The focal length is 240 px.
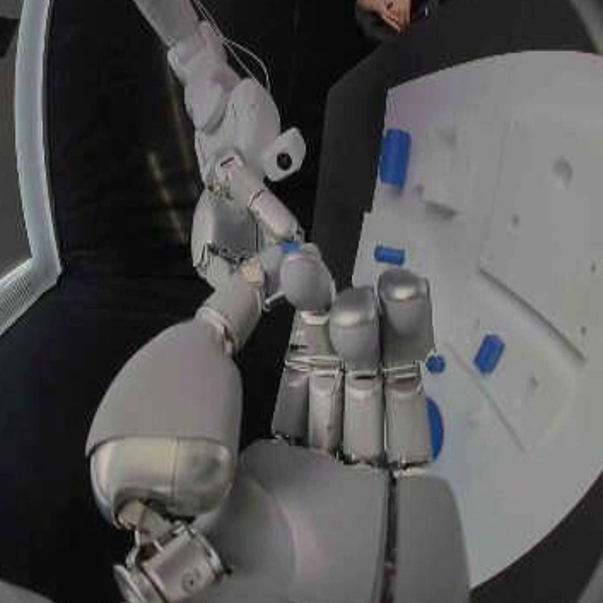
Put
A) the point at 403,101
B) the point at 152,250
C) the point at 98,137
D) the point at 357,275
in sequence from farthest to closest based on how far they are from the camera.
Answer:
the point at 152,250 → the point at 98,137 → the point at 357,275 → the point at 403,101

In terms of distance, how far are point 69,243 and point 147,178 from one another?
30.44 inches

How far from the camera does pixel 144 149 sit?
3.001 feet

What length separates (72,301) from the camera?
3.193 feet

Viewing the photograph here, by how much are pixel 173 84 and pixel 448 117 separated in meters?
1.169

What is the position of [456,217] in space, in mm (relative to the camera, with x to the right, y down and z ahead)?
(159, -67, 202)

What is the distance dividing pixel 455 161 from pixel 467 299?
10.4 centimetres

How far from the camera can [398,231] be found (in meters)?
0.304

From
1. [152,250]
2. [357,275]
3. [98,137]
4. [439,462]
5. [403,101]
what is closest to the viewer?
[439,462]

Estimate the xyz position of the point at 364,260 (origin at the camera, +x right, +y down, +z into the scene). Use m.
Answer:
(0.108, -0.056, 0.384)

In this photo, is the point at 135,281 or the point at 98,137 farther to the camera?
the point at 135,281

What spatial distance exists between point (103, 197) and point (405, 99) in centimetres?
149.5

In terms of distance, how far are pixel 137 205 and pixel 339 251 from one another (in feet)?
3.917

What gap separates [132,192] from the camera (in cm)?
100.7

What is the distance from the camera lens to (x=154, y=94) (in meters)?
0.798

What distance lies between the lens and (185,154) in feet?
3.215

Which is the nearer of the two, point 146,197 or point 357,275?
point 357,275

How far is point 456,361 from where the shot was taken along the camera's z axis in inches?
7.69

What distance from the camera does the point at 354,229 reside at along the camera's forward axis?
1.513 feet

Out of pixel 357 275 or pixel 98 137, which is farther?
pixel 98 137

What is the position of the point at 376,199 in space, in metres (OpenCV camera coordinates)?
(0.128, -0.137, 0.366)

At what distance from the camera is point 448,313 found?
8.33 inches

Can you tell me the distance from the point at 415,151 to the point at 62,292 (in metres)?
1.848
